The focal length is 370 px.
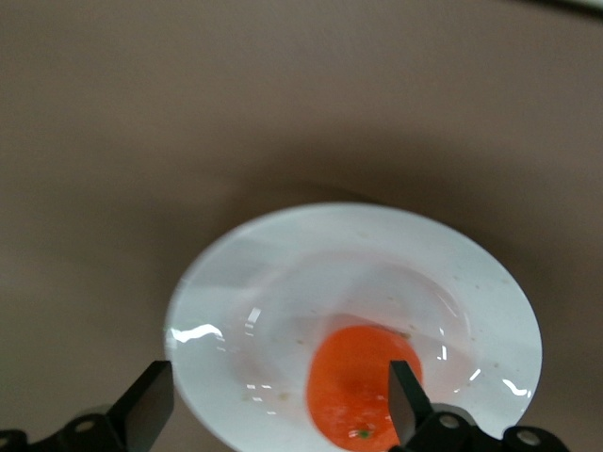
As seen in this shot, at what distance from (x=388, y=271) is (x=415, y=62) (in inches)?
4.42

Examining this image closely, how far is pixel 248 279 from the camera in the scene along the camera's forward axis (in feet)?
0.723

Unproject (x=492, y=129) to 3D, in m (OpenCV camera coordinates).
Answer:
(0.095, -0.051, 0.184)

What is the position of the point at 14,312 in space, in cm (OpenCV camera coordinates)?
(-21.7, 6.2, 27.1)

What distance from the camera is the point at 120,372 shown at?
0.288 metres

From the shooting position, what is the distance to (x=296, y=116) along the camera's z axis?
0.192 meters

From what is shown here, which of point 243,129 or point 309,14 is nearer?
point 309,14

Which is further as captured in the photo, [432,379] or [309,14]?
[432,379]

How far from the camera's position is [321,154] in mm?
200

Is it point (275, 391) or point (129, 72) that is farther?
point (275, 391)

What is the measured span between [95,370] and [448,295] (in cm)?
27.3

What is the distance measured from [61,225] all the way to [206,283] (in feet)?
0.350

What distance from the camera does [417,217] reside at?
17.9 centimetres

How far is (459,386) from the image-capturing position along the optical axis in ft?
0.777

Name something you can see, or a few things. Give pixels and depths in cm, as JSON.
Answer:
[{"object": "plate", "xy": [282, 282], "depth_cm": 22.4}, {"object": "orange", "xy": [358, 386], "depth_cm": 21.4}]

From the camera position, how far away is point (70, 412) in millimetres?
315

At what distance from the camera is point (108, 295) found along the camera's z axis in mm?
255

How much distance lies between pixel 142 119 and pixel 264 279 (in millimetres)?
114
